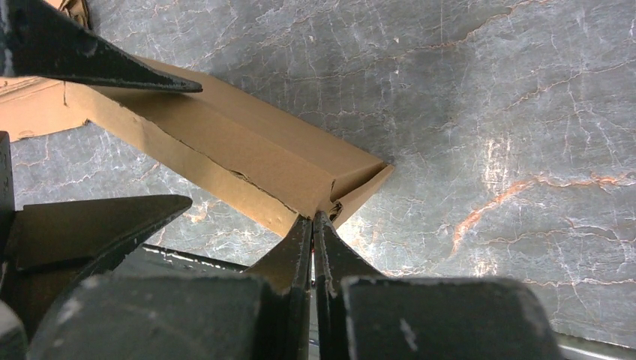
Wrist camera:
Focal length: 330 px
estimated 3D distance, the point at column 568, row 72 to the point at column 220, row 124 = 23 cm.
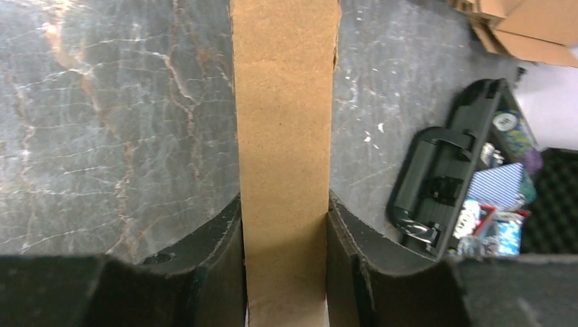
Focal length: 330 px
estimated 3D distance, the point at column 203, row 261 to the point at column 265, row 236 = 4 cm.
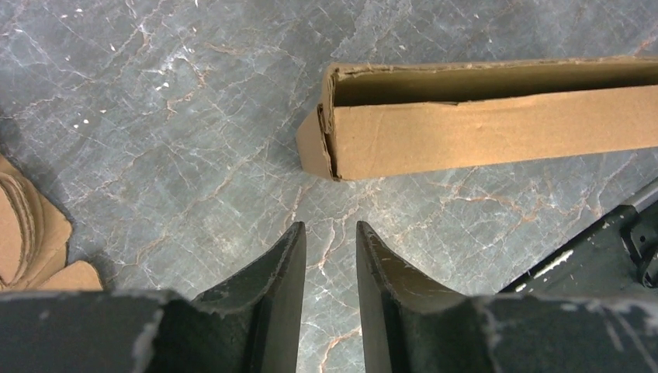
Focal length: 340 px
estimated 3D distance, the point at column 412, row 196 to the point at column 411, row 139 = 15 cm.
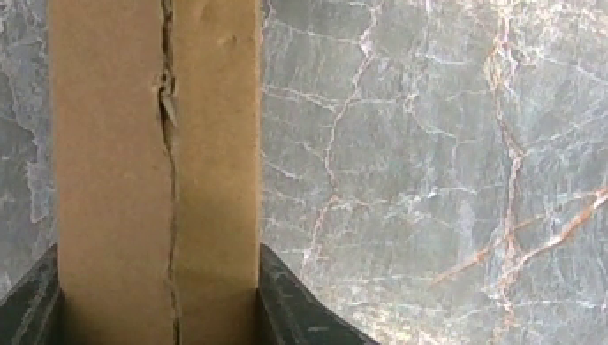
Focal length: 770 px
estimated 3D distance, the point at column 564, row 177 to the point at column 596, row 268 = 3 cm.
